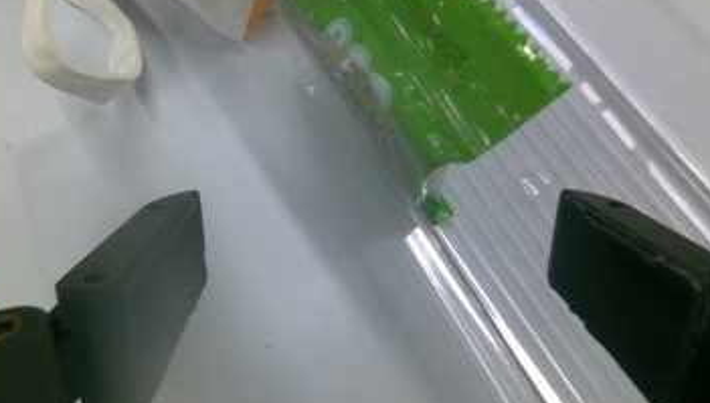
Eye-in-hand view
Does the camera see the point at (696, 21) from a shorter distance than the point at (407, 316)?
No
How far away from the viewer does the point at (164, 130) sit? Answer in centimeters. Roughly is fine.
24 cm
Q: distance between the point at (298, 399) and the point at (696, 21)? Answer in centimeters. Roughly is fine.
30 cm
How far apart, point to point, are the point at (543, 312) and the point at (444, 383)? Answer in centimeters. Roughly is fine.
6 cm
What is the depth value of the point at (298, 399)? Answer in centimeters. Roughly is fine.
20 cm
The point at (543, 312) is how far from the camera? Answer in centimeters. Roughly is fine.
21 cm
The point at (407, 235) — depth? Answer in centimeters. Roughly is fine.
22 cm
